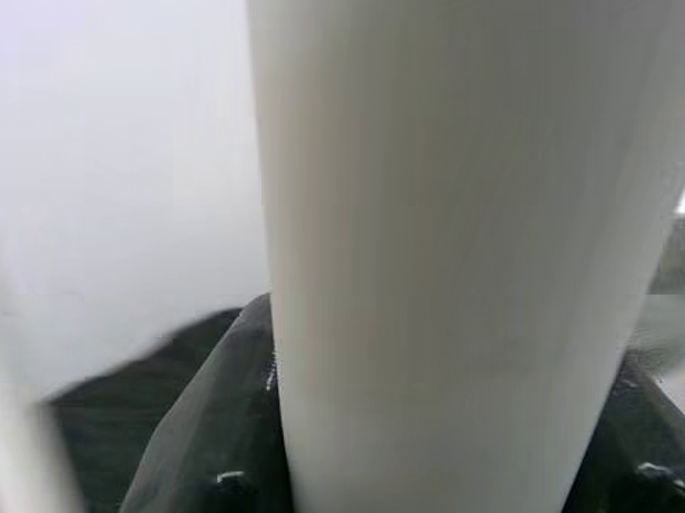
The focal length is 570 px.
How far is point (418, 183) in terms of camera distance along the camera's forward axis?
0.053 meters

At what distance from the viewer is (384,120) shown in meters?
0.052

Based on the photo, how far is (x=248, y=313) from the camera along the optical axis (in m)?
0.080

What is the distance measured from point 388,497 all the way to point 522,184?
0.034 m

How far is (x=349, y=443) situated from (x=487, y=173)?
0.029m

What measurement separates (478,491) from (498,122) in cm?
3.6

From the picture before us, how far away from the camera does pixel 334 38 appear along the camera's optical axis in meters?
0.051

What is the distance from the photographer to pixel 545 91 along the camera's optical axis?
1.91 inches

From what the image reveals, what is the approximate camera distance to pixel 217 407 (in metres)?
0.061

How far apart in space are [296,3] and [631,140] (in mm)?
33

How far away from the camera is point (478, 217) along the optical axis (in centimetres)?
5.3

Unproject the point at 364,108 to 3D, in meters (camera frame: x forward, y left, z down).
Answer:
(0.052, -0.002, -0.014)

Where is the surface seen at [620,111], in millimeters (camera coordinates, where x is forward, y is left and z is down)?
(50, -25, -13)

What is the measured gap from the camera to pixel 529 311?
0.056 meters

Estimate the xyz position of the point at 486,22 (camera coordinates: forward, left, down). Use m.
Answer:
(0.047, -0.012, -0.019)

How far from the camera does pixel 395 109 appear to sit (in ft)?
0.167
